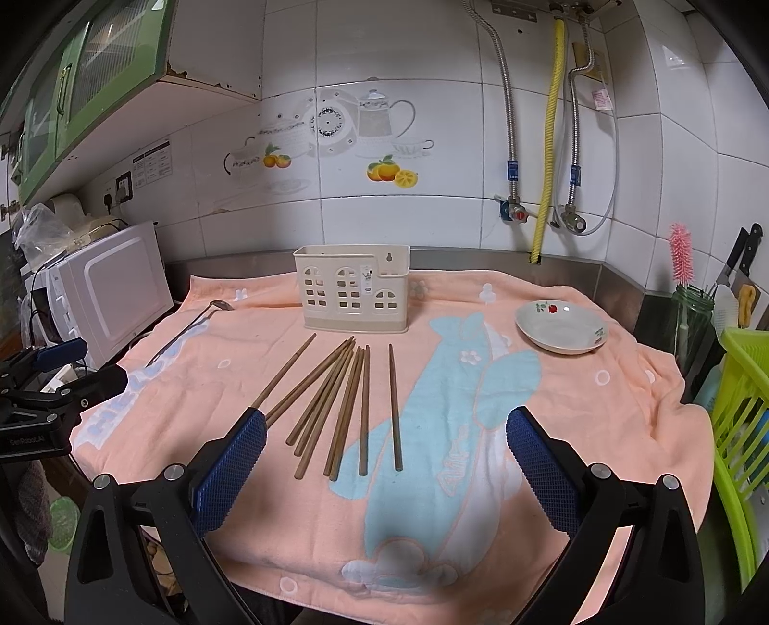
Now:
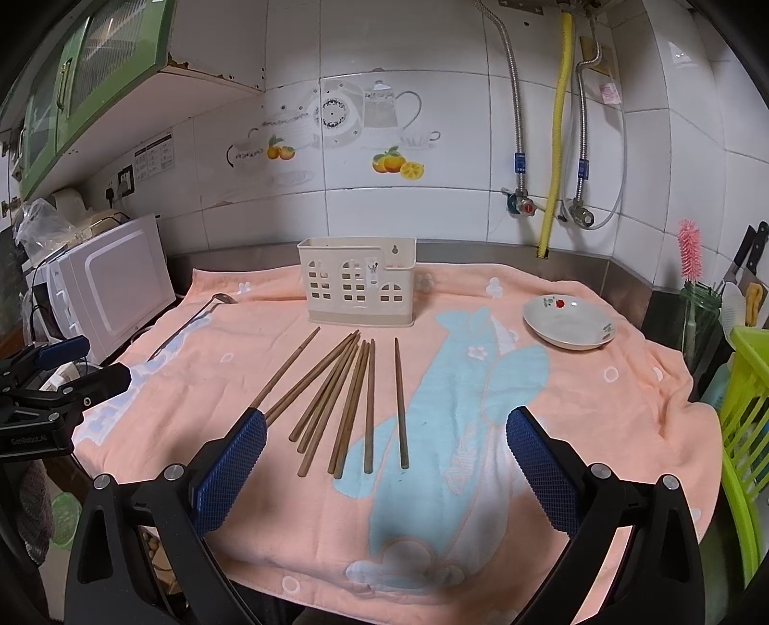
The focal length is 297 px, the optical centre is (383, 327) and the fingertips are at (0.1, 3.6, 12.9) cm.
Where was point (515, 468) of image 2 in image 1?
[508, 470]
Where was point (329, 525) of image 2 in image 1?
[326, 526]
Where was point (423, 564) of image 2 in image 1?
[417, 563]
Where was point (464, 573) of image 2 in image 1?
[457, 573]
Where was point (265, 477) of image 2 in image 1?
[263, 479]
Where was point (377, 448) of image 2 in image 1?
[371, 451]
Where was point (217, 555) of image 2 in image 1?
[217, 555]
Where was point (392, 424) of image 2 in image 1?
[386, 428]
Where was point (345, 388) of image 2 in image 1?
[341, 392]
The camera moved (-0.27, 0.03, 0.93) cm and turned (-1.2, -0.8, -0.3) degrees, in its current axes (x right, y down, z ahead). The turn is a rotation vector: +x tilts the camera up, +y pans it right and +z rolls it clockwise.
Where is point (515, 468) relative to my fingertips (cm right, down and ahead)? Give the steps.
In image 1: (508, 470)
Lens distortion: too large to triangulate
Estimated depth ≈ 25.9 cm
Right of the camera ≈ 13.7 cm
Down from the camera ≈ 14.6 cm
Offset = (right, down, depth) - fingertips = (13.7, 14.6, 25.9) - (0.1, 3.6, 12.9) = (13.6, 11.0, 13.0) cm
Between the fingers? no
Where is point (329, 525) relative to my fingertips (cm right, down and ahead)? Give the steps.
In image 1: (326, 526)
Lens distortion: too large to triangulate
Estimated depth ≈ 22.1 cm
Right of the camera ≈ -4.9 cm
Down from the camera ≈ 17.9 cm
Offset = (right, down, depth) - fingertips = (-4.9, 17.9, 22.1) - (0.1, 3.6, 12.9) = (-5.0, 14.3, 9.2) cm
Between the fingers? no
